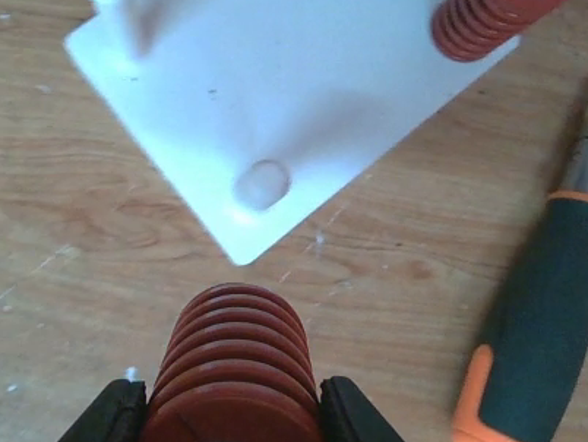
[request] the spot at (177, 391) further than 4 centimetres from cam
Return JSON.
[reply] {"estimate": true}
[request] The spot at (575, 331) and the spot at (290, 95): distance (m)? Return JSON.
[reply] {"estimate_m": 0.145}
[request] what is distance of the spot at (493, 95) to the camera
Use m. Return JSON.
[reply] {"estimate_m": 0.271}
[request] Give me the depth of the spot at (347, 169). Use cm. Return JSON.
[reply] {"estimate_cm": 24.0}
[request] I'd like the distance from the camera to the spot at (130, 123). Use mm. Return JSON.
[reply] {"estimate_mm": 226}
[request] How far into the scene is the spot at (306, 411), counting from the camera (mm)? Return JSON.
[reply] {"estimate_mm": 84}
